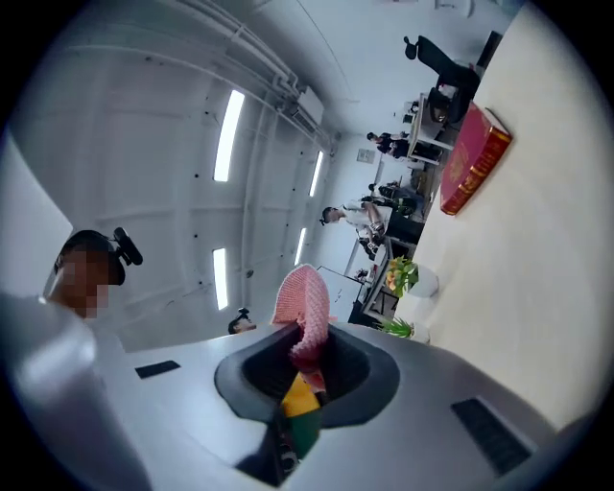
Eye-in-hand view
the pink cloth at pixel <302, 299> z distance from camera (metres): 0.10
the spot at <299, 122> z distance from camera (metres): 2.68
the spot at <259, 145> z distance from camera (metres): 2.56
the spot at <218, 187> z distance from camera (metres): 2.36
